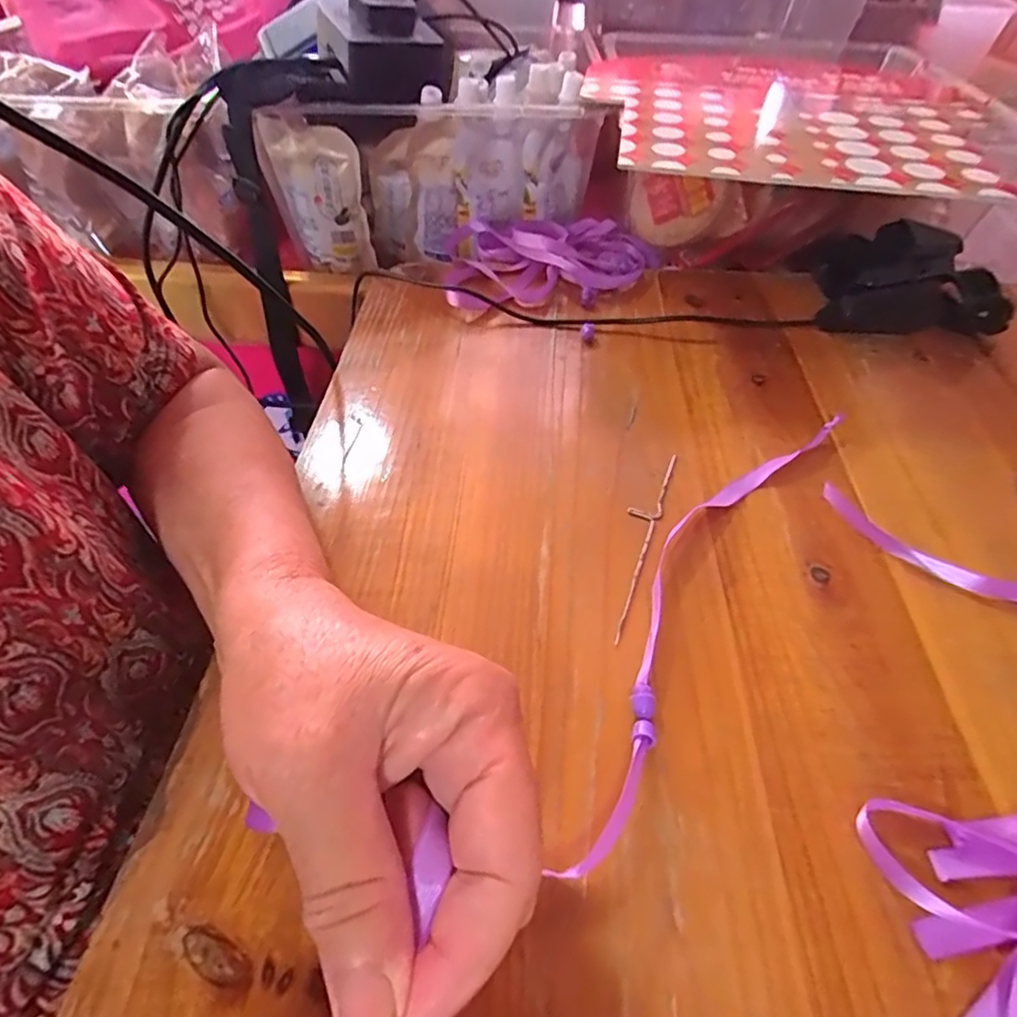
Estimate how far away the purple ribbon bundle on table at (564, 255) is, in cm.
46.1
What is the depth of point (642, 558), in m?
0.290
